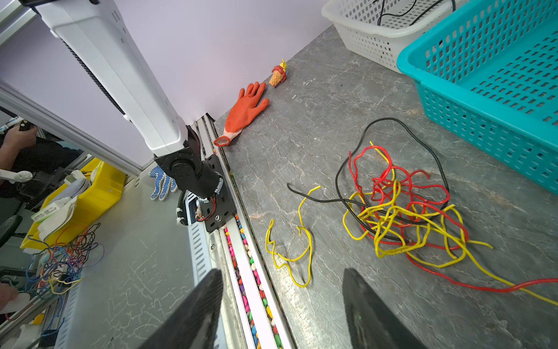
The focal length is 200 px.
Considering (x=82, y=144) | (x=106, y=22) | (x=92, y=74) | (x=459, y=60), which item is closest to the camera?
(x=106, y=22)

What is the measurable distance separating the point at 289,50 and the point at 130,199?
679 mm

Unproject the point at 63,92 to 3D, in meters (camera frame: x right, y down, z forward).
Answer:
(-0.550, -0.175, 0.491)

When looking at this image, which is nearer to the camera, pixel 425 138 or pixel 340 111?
pixel 425 138

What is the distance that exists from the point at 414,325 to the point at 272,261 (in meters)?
0.189

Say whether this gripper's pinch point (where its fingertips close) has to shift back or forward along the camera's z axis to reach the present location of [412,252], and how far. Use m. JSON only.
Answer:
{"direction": "forward", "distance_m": 0.147}

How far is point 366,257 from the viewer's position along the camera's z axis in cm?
26.0

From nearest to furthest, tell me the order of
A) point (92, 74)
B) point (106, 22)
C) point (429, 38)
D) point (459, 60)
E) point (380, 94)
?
point (106, 22) → point (92, 74) → point (429, 38) → point (459, 60) → point (380, 94)

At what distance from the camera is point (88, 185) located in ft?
2.096

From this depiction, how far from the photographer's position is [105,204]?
609mm

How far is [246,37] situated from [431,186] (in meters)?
0.591

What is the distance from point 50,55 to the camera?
1.454 ft

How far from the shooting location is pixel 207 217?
0.408 metres

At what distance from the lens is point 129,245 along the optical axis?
491mm

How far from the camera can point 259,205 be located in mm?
380

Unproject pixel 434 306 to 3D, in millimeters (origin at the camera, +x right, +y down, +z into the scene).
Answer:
(163, 140, 210)

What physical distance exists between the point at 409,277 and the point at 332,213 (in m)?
0.118

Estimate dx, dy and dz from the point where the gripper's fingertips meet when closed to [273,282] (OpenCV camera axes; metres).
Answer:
(-0.013, 0.112, 0.201)

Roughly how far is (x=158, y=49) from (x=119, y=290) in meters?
0.551

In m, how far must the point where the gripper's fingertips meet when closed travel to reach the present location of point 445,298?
0.225

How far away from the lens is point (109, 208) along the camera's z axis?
62.3cm

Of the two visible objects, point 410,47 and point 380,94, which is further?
point 380,94

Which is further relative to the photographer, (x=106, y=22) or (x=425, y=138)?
(x=425, y=138)

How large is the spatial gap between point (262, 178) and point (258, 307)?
0.212 meters

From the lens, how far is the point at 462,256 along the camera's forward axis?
0.212m

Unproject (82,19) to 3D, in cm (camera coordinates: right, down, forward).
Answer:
(-21.1, -14.6, 20.7)

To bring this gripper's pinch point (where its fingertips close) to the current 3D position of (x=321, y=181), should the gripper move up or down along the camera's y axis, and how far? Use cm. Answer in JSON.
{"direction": "up", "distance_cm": 2.7}
